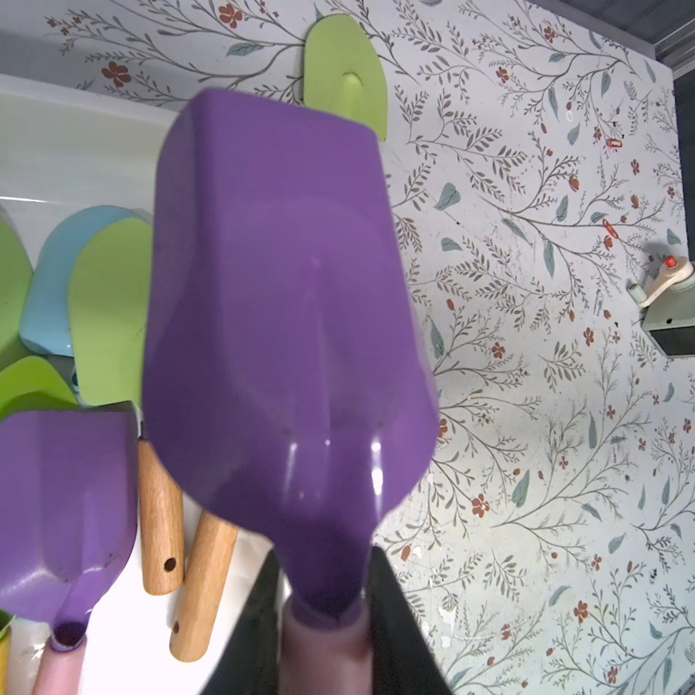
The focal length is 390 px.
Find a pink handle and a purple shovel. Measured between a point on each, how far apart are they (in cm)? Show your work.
Pink handle: pixel (325, 657), depth ≈ 6.8 cm
Purple shovel: pixel (62, 457), depth ≈ 17.5 cm
Difference across the image ≈ 11.7 cm
Depth difference = 17.5 - 6.8 = 10.7 cm
Total distance = √(difference across the image² + depth difference²) = √(11.7² + 10.7²) = 15.9 cm
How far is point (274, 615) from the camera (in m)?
0.073
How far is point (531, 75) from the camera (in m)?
0.386
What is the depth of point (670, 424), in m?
0.448
